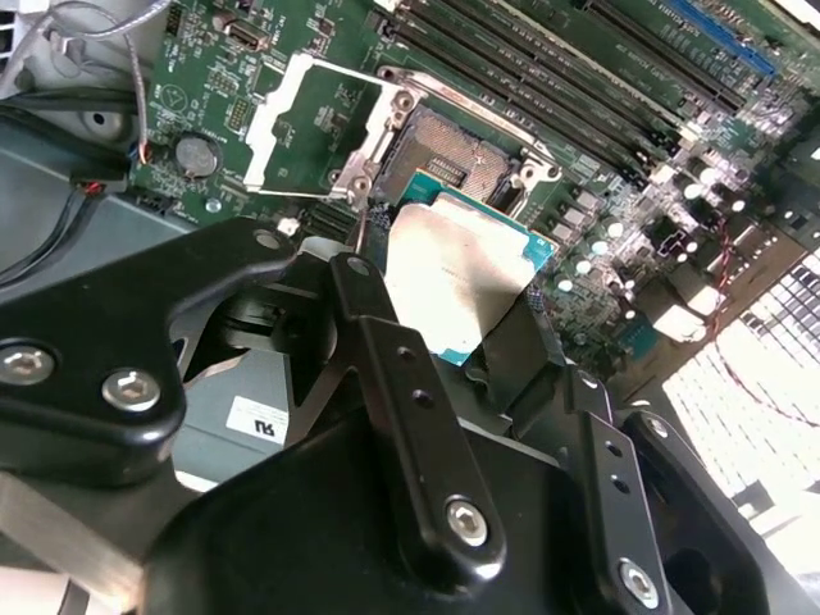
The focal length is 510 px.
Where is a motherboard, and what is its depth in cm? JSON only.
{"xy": [619, 127], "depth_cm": 24.0}
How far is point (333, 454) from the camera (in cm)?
7.1
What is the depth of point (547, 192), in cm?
26.3
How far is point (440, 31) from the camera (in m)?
0.22
